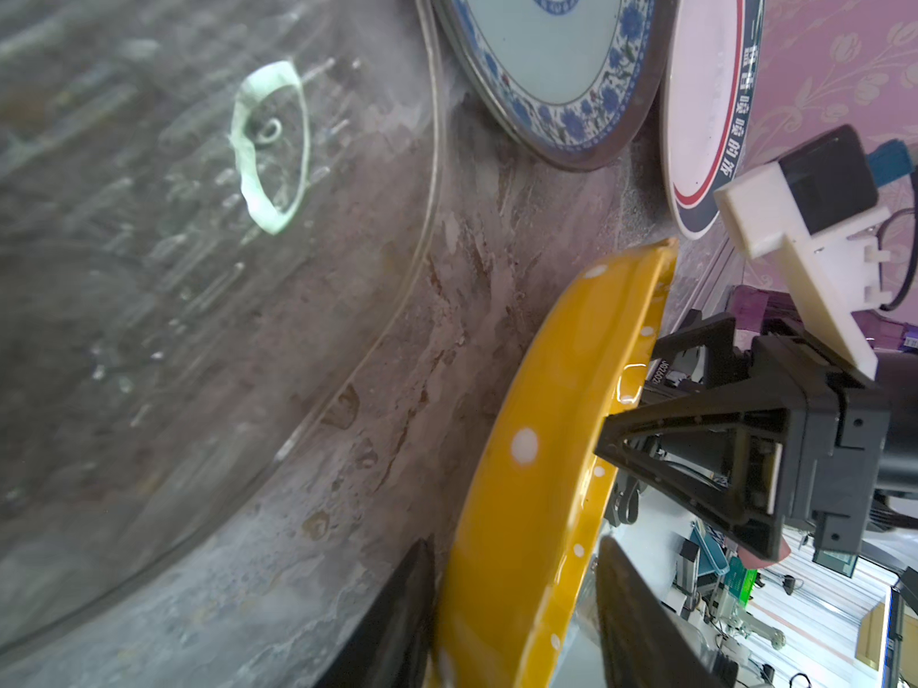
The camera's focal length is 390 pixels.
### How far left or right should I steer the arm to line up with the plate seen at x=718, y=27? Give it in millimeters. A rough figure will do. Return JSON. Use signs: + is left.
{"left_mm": -133}

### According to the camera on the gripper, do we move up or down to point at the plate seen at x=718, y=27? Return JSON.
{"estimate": "up"}

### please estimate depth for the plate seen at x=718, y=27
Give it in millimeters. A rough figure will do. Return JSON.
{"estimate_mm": 255}

